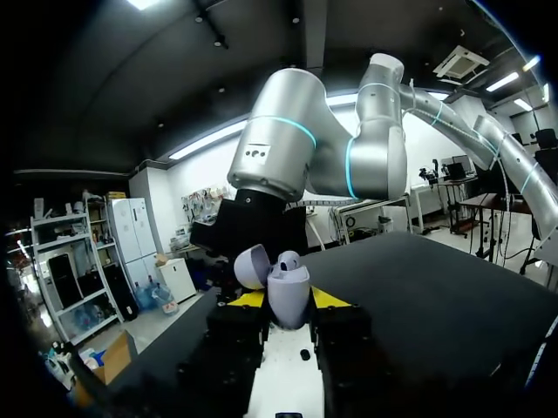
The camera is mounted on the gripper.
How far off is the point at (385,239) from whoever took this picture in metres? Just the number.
0.56
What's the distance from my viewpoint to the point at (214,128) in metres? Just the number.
2.72
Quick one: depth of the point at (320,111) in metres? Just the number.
0.21
